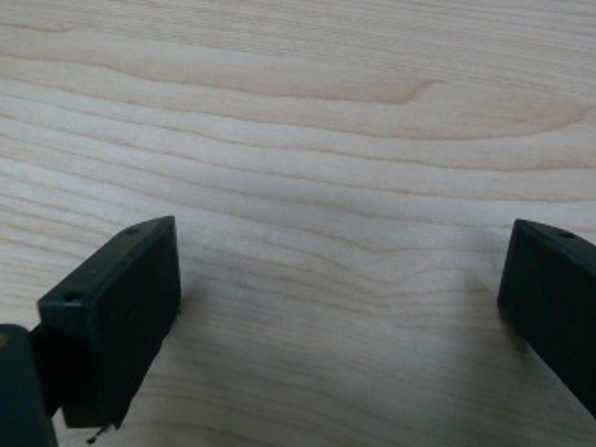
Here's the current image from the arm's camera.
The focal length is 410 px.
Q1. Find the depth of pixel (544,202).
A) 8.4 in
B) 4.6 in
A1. B

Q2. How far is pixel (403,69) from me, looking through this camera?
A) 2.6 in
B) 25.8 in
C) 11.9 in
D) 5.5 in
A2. D

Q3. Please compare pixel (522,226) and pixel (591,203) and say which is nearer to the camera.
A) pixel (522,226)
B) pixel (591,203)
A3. A

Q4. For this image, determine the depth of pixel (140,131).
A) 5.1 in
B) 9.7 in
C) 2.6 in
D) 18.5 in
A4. A

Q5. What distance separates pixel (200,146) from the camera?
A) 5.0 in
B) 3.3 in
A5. A

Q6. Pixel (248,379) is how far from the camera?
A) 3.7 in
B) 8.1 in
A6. A

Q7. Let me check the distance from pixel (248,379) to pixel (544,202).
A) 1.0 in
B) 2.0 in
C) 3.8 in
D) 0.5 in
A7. C

